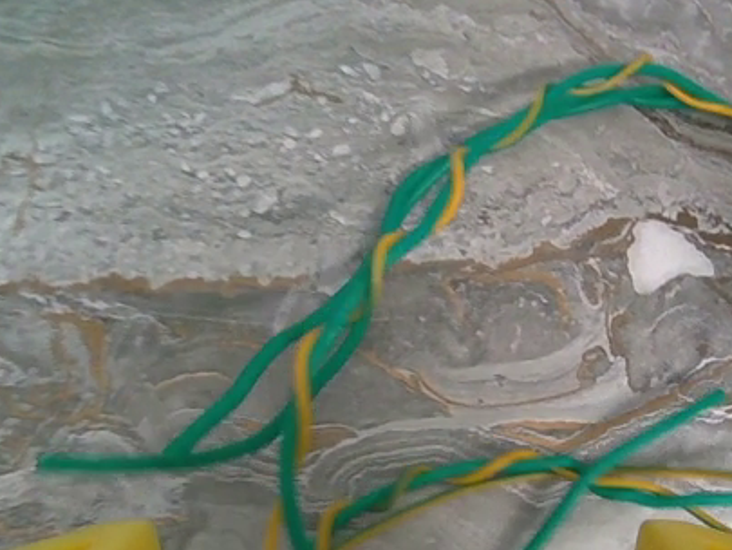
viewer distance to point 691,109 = 0.18 meters
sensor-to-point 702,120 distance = 0.18 meters
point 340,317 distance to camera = 0.16 meters
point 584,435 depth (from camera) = 0.15 meters
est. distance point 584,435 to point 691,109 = 0.09 meters
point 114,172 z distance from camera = 0.17 meters
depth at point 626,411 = 0.16 meters
